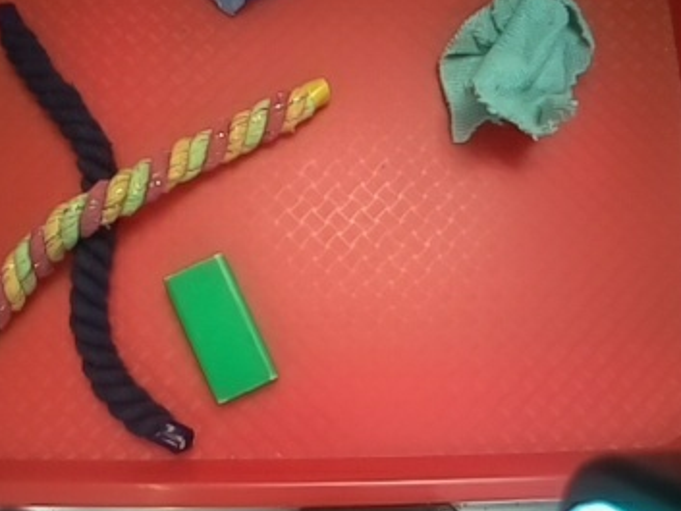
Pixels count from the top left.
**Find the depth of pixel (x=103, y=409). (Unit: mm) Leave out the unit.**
274

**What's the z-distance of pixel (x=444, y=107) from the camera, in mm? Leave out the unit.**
314

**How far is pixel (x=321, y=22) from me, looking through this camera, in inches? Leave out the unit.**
12.6

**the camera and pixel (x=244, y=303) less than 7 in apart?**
No

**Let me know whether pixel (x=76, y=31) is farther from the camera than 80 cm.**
No

